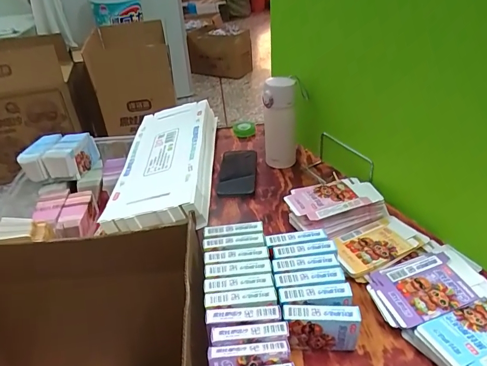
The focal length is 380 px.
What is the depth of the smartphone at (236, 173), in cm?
83.6
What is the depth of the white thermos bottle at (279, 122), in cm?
80.3
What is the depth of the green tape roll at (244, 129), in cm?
99.1
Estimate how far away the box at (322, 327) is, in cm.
48.3
